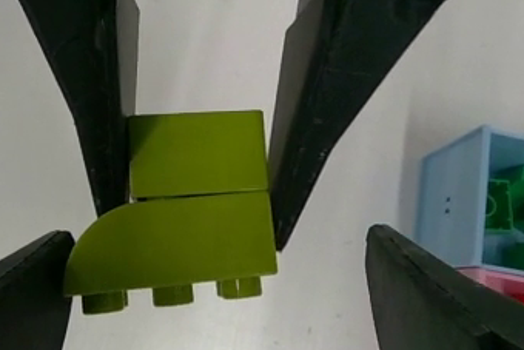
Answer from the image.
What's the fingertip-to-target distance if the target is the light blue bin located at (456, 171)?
About 225 millimetres

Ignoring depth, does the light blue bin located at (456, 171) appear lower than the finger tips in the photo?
No

